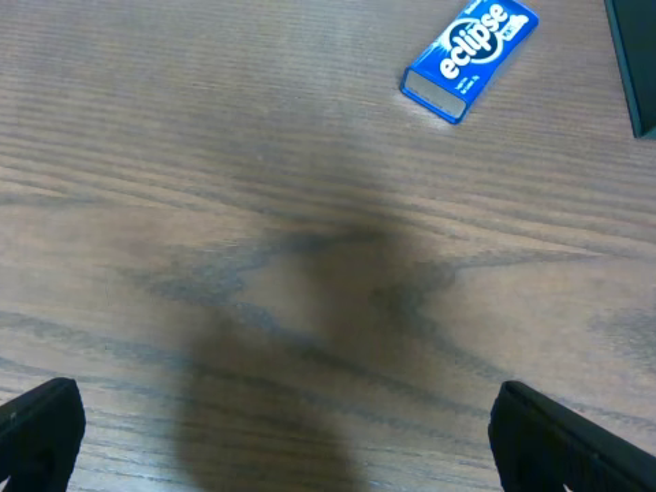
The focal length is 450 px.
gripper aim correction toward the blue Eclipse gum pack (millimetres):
right 83, up 50
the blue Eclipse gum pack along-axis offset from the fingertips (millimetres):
170
